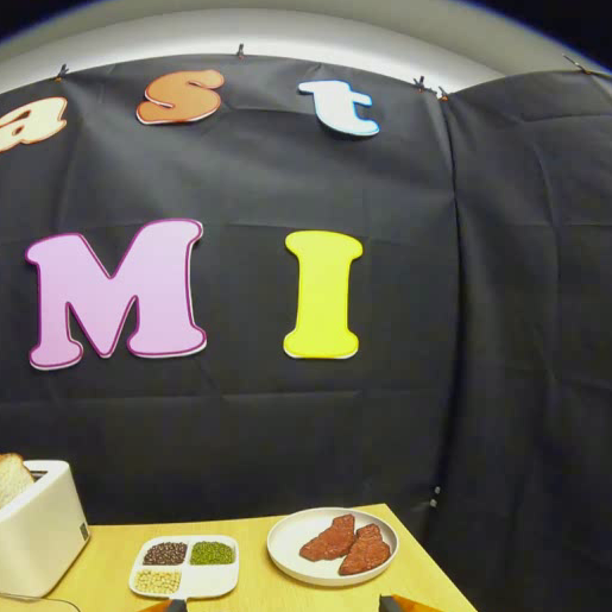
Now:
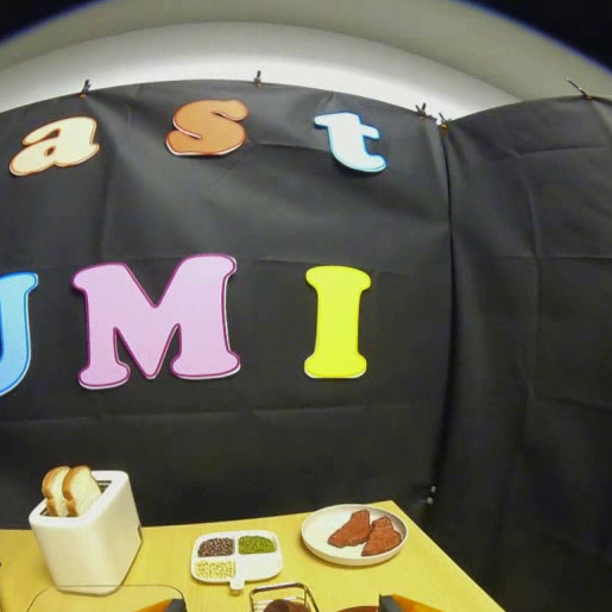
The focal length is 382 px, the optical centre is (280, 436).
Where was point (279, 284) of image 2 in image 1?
[254, 251]
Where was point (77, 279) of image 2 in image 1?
[31, 252]
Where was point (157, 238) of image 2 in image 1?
[118, 206]
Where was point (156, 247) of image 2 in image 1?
[116, 215]
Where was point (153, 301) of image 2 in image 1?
[110, 271]
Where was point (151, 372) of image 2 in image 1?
[106, 350]
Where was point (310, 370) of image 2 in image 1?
[291, 348]
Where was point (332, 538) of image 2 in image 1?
[304, 550]
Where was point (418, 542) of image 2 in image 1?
[411, 557]
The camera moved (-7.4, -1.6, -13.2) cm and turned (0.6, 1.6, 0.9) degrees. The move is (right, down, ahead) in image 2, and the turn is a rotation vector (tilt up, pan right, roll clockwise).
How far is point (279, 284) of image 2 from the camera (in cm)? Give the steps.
Same point in image 1: (254, 251)
Lens distortion: too large to triangulate
Estimated depth ~ 80.7 cm
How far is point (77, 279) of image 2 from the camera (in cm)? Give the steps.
Same point in image 1: (31, 252)
Lens distortion: too large to triangulate
Estimated depth ~ 68.6 cm
